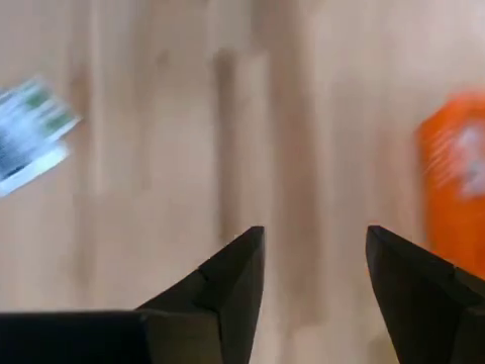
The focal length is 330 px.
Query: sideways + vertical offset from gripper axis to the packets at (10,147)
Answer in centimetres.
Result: Left 19.9 cm, up 0.0 cm.
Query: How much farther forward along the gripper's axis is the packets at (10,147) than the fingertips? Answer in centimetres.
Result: 11.6 cm.
